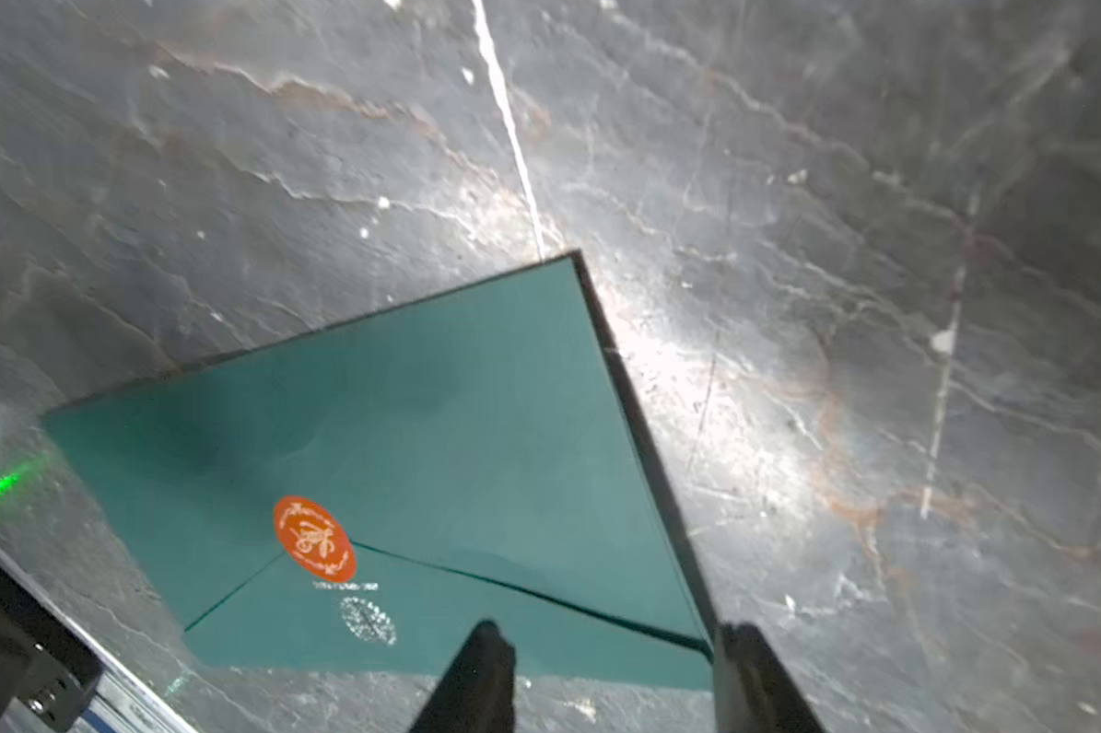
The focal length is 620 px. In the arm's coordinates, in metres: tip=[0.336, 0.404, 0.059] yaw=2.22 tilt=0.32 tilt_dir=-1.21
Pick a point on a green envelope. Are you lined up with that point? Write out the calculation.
Green envelope: pixel (400, 477)
Where the gripper would land: (688, 474)
Offset right in the picture ~ -0.078 m
Offset up in the picture ~ -0.020 m
Picture right, in the arm's axes = (cos(yaw), sin(yaw)) = (cos(2.22), sin(2.22)) = (-0.605, 0.797)
Picture up, in the arm's axes = (-sin(yaw), cos(yaw)) = (-0.797, -0.605)
Move = offset right * picture right + offset up * picture up = -0.078 * (-0.605, 0.797) + (-0.020) * (-0.797, -0.605) = (0.063, -0.050) m
New position = tip + move = (0.336, 0.404) + (0.063, -0.050) = (0.399, 0.354) m
Distance to move = sqrt(0.063**2 + (-0.050)**2) = 0.080 m
Lined up (within 0.02 m)? 0.080 >= 0.02, so no
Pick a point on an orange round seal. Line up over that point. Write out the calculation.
Orange round seal: pixel (314, 539)
Where the gripper would land: (688, 474)
Offset right in the picture ~ -0.114 m
Offset up in the picture ~ -0.051 m
Picture right, in the arm's axes = (cos(yaw), sin(yaw)) = (cos(2.22), sin(2.22)) = (-0.605, 0.797)
Picture up, in the arm's axes = (-sin(yaw), cos(yaw)) = (-0.797, -0.605)
Move = offset right * picture right + offset up * picture up = -0.114 * (-0.605, 0.797) + (-0.051) * (-0.797, -0.605) = (0.110, -0.060) m
New position = tip + move = (0.336, 0.404) + (0.110, -0.060) = (0.446, 0.344) m
Distance to move = sqrt(0.110**2 + (-0.060)**2) = 0.125 m
Already lined up (within 0.02 m)? 0.125 >= 0.02, so no
